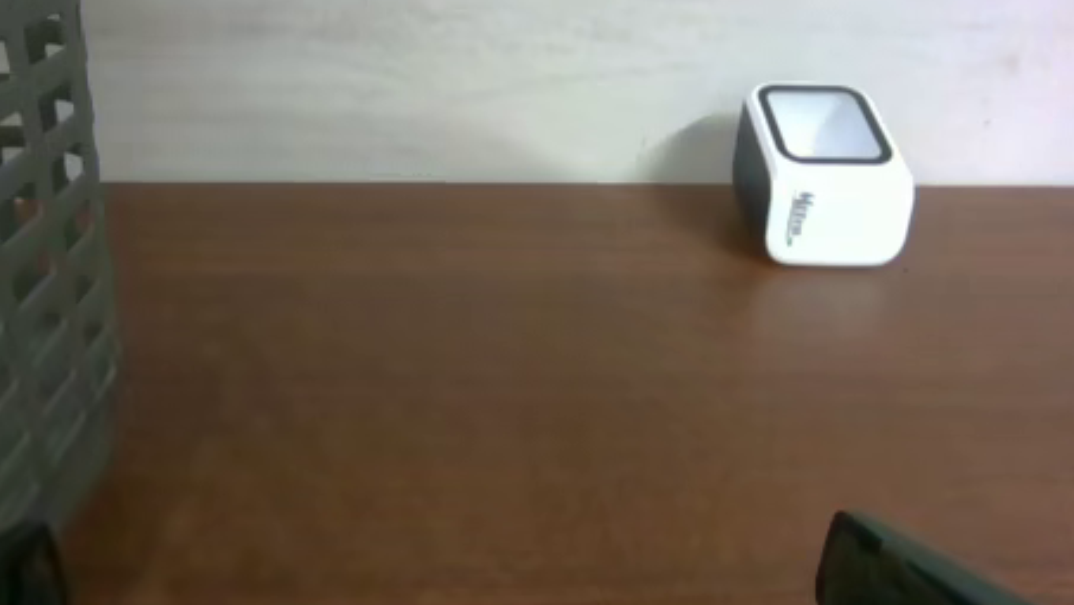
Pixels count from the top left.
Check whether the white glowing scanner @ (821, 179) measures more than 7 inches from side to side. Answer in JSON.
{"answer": false}
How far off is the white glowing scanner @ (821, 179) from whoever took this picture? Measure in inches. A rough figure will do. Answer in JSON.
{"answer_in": 19}
